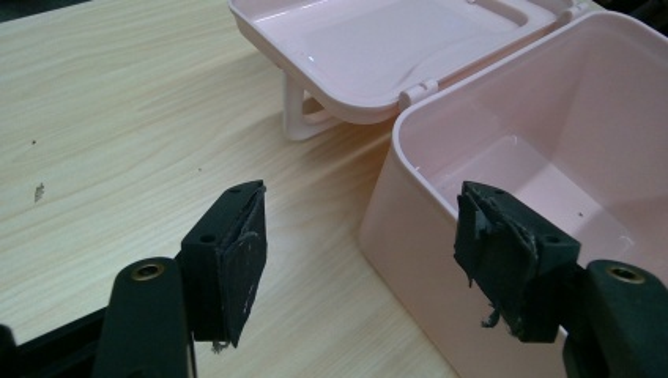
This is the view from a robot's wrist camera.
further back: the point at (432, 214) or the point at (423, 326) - the point at (423, 326)
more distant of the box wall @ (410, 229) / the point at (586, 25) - the point at (586, 25)
